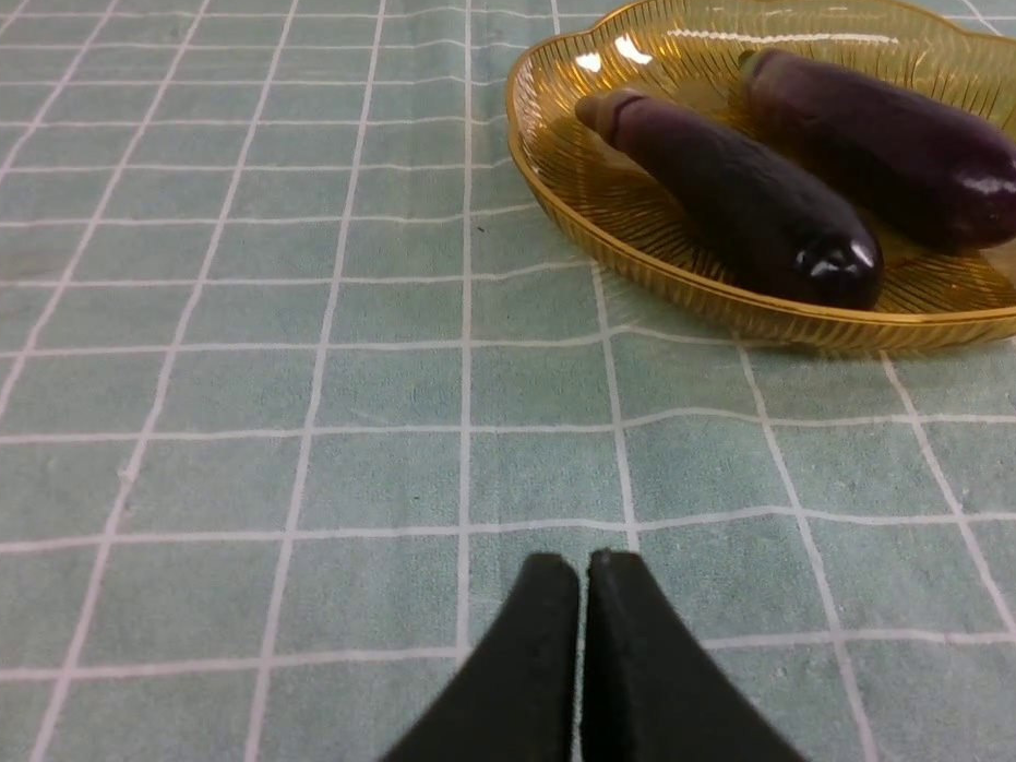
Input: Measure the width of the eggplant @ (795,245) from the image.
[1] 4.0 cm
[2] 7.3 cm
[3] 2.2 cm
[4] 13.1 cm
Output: 1
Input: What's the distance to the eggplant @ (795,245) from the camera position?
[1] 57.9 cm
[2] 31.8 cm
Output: 2
